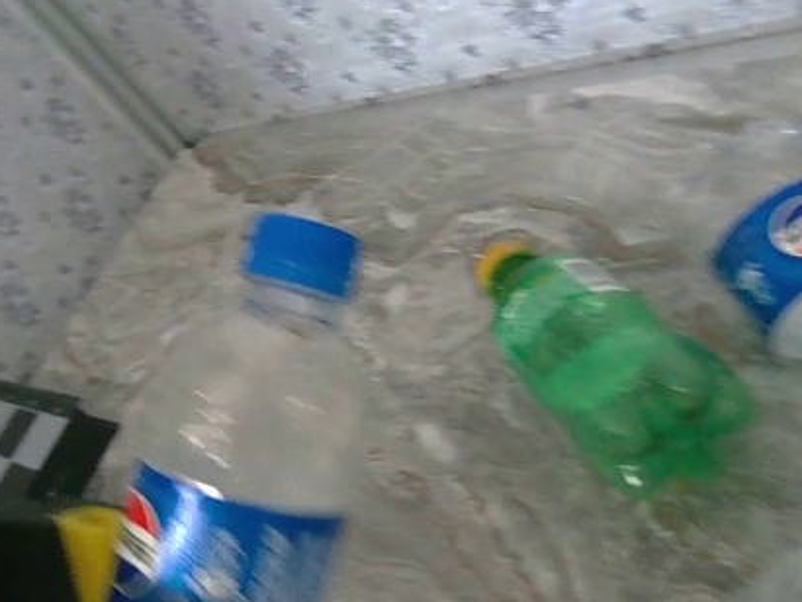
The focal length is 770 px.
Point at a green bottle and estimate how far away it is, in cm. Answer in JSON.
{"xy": [605, 374], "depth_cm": 28.6}
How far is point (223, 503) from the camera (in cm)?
18.3
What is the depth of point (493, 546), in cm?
34.2
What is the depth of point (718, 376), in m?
0.273
